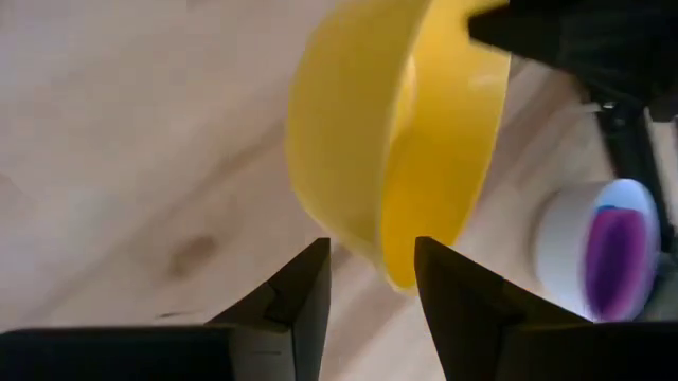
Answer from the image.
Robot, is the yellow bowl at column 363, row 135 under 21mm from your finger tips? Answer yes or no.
no

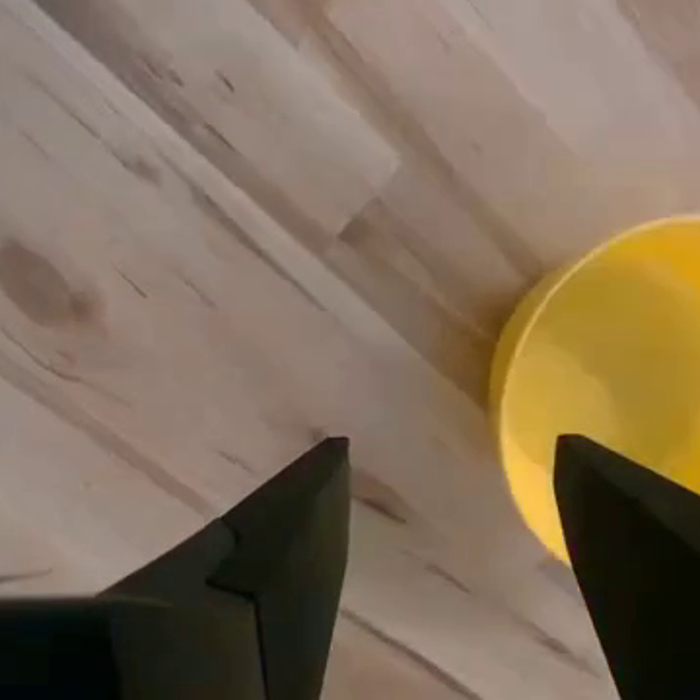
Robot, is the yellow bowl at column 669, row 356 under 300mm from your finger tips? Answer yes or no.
yes

